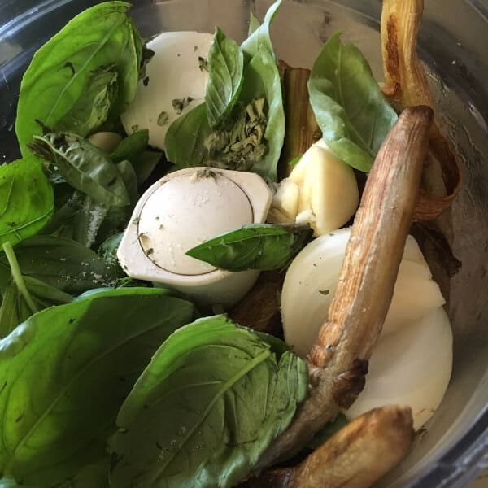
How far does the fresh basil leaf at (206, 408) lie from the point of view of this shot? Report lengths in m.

roughly 0.289 meters

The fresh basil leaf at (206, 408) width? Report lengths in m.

roughly 0.046 meters

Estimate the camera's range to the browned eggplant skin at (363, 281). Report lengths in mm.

roughly 272 millimeters

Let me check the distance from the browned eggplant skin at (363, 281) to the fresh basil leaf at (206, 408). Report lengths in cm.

roughly 6.3 centimeters

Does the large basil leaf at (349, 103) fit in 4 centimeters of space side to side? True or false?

true

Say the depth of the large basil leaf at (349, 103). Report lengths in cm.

roughly 33.7 centimeters

